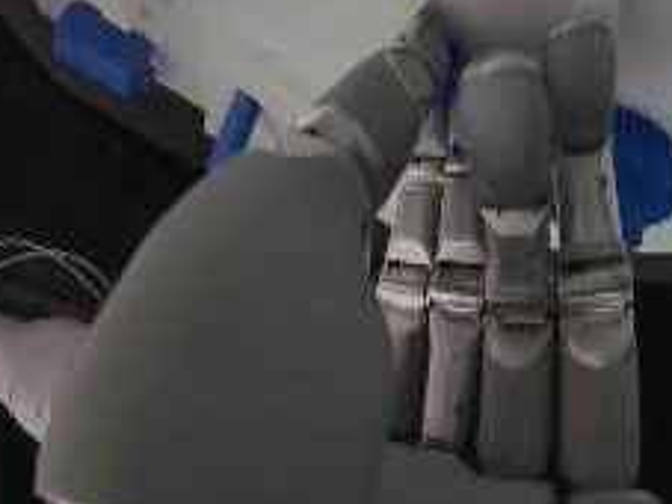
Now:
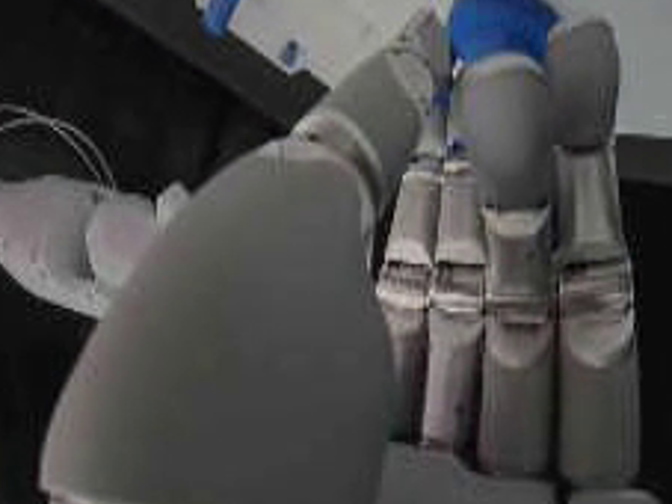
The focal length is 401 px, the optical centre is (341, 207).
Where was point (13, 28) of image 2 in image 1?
[31, 143]
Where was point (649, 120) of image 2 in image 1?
out of view
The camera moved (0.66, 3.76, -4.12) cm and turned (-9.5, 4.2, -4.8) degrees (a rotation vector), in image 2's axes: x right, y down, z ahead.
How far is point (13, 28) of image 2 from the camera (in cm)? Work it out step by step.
Match in image 1: (31, 143)
Lens distortion: too large to triangulate
Estimated depth ≈ 82.8 cm
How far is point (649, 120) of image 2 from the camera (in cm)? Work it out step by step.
Match in image 1: out of view, so can't triangulate
Estimated depth ≈ 15.9 cm
